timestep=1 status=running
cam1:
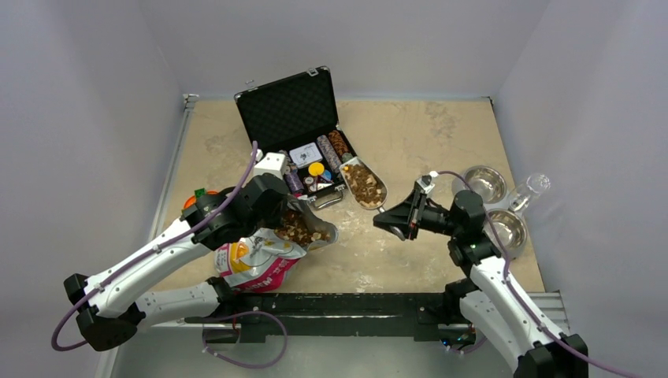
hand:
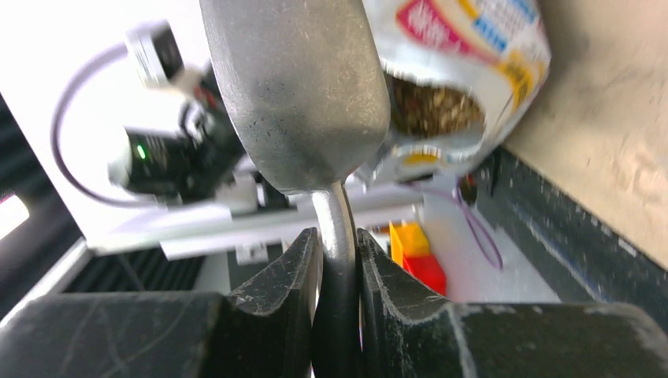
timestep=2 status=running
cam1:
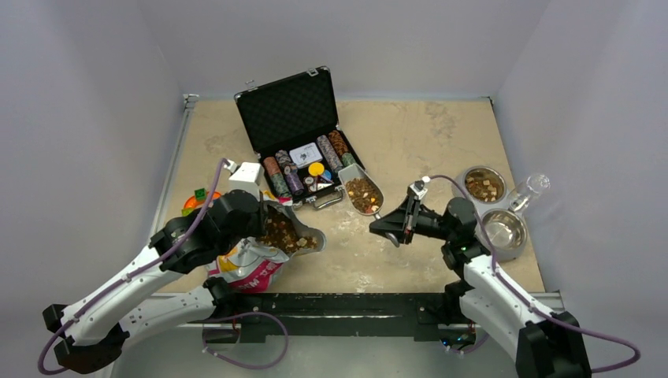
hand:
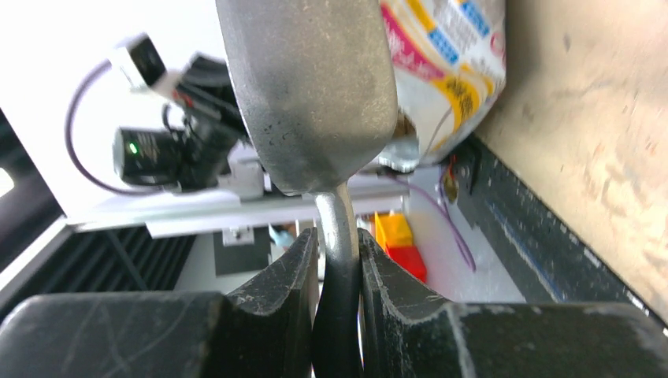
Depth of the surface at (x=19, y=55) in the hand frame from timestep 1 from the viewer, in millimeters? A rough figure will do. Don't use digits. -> Six hundred forty millimetres.
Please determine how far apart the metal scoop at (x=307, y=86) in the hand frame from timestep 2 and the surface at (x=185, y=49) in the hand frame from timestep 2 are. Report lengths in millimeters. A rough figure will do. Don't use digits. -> Seven hundred twenty-three millimetres.
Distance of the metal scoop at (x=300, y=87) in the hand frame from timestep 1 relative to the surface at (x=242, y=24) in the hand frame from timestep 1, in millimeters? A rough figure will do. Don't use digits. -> Twenty millimetres.
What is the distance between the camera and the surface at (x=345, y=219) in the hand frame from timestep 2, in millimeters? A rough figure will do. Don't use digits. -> One hundred twelve millimetres.
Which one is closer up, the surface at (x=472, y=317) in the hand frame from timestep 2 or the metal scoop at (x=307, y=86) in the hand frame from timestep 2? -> The surface at (x=472, y=317) in the hand frame from timestep 2.
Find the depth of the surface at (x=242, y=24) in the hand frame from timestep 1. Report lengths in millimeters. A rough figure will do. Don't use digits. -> Eighty-two millimetres.
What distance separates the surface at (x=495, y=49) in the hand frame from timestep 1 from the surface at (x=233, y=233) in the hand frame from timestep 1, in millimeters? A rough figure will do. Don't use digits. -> Seven hundred fifty-two millimetres.
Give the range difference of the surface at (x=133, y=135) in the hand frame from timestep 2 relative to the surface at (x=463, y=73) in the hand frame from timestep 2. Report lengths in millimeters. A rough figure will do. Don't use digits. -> Eighty-nine millimetres.
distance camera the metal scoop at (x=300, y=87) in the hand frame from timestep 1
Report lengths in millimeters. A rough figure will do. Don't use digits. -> Eighty-five millimetres.
